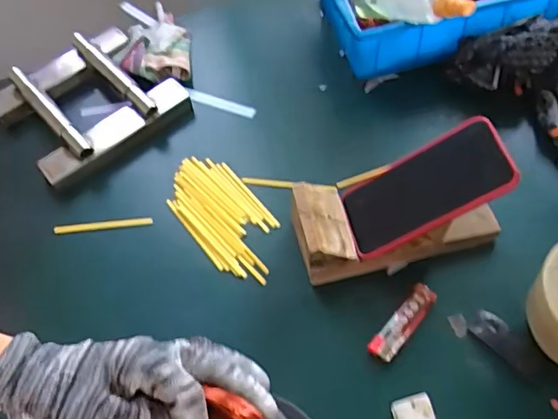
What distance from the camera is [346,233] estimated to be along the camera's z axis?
526mm

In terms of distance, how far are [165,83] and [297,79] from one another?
227 mm

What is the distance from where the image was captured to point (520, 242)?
555 millimetres

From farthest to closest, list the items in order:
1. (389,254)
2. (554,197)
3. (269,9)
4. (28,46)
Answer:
(28,46)
(269,9)
(554,197)
(389,254)

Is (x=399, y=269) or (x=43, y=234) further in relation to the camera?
(x=43, y=234)

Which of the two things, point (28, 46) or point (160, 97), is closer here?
point (160, 97)

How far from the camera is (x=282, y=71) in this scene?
804 mm

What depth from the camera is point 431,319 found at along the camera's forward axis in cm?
50.7

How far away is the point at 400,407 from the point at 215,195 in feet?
0.964

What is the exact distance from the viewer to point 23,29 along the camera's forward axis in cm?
108.7

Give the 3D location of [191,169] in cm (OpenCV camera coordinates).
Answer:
(-10.1, -4.7, 61.4)

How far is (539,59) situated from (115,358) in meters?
0.552

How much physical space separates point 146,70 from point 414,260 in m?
0.399

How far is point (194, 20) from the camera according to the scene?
791 mm

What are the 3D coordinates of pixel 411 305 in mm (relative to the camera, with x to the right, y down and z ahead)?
(127, 92, 508)

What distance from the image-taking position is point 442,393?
1.564 ft

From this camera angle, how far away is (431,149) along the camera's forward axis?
0.513 meters

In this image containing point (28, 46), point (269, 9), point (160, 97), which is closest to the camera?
point (160, 97)

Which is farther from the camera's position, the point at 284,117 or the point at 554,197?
the point at 284,117

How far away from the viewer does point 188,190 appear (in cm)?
60.1

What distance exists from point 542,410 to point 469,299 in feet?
0.370

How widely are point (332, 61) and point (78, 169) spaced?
398mm

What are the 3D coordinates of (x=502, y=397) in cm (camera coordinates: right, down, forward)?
(19.9, 16.8, 47.3)
